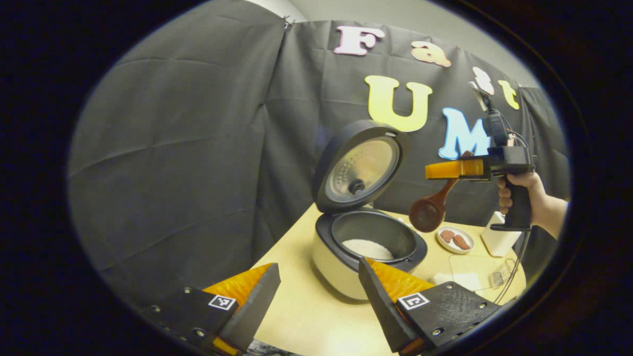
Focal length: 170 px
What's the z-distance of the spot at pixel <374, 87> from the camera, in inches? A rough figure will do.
About 18 inches.
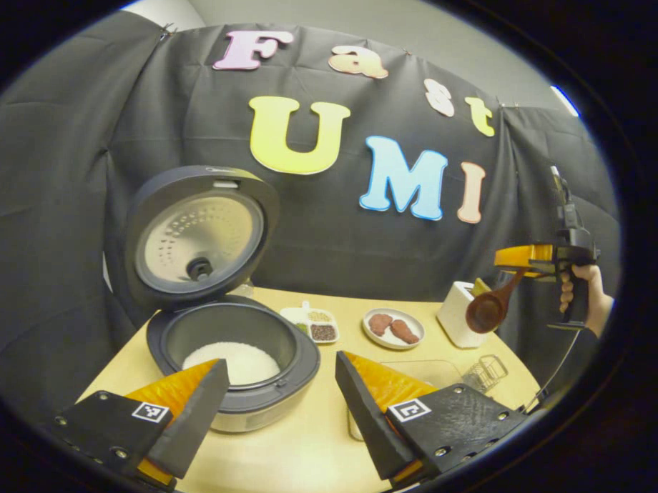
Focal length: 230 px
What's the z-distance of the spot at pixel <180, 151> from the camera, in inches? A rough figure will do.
About 18 inches.
